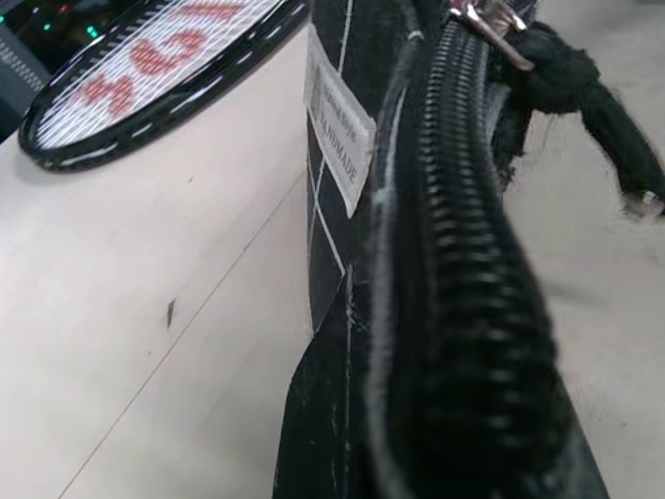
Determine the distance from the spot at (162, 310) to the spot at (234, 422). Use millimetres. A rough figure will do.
approx 76 millimeters
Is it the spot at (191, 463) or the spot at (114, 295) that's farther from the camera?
The spot at (114, 295), it's more distant.
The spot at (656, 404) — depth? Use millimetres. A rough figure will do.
Close to 119 millimeters.
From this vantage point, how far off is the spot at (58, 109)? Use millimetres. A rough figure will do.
429 millimeters, roughly.
